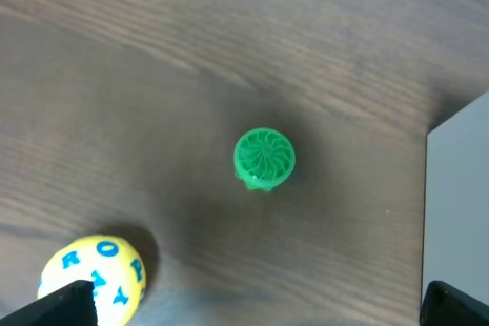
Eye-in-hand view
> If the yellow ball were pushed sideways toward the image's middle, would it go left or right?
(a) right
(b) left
a
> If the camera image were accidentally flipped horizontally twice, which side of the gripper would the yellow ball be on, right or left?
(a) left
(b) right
a
